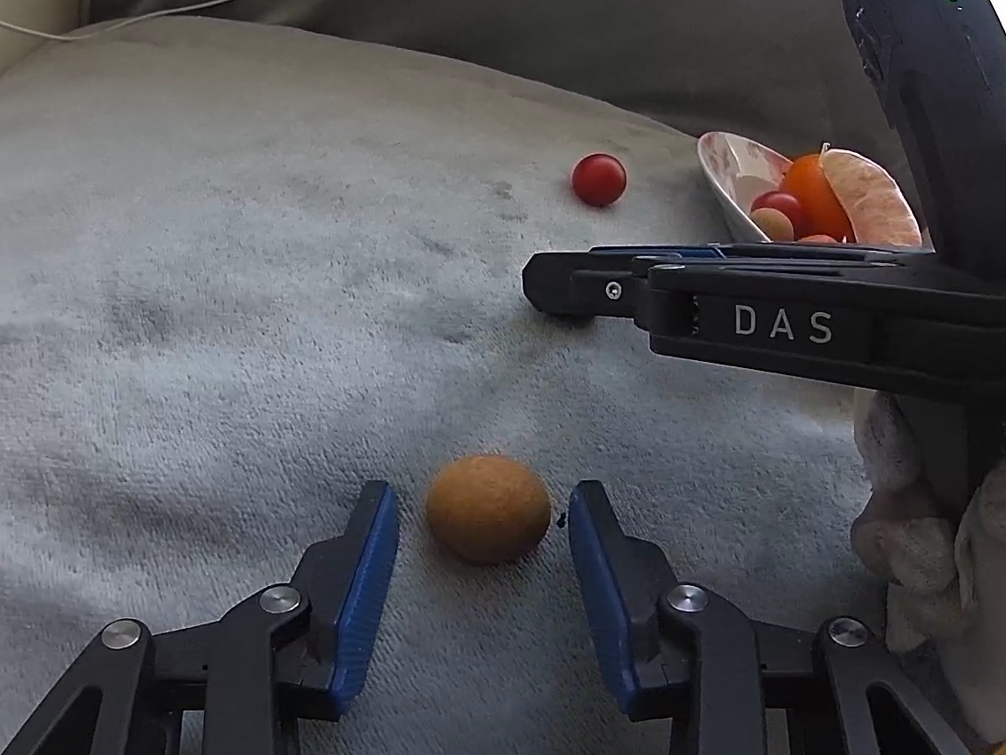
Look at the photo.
Measuring distance in pixels from the image's bottom edge, which of the tan round fruit at 489,509 or the red tomato at 598,180 is farther?
the red tomato
Sweeping sideways from the photo's centre, which direction gets you to the floral plate at 727,164 before you hit the edge, right or left?
right
Turn the image a quarter turn counterclockwise. Which of the red tomato at 598,180 or the tan round fruit at 489,509 would then be further right?
the tan round fruit
